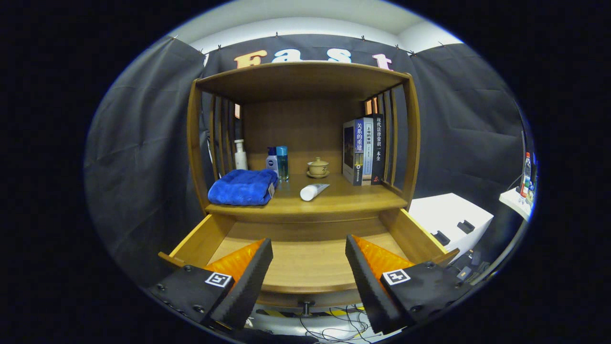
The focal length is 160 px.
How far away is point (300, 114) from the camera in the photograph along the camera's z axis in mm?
610

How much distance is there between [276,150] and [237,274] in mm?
542

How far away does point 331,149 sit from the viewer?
66.4cm

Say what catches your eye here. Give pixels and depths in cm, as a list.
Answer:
- white tube [313,190]: 39.7 cm
- folded blue towel [242,187]: 37.0 cm
- lidded cup [318,167]: 58.7 cm
- pulled-out drawer [305,263]: 32.1 cm

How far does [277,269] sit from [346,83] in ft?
2.005

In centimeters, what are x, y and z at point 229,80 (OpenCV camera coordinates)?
(-21.3, -29.7, 29.1)

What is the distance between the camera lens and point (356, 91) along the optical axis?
1.523 feet

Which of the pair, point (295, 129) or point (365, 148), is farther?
point (295, 129)

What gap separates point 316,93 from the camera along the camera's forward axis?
502 millimetres

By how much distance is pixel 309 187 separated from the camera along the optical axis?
15.66 inches

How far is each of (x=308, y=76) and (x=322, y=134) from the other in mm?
326

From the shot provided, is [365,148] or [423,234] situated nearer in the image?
[423,234]

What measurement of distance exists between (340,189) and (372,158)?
16.1cm

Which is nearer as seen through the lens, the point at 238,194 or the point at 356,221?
the point at 238,194

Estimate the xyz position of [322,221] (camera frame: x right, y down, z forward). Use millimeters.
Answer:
(41, 163, 493)

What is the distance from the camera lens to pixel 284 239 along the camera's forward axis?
410mm

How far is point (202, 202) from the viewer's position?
0.330 m

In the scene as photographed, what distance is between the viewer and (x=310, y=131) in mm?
636
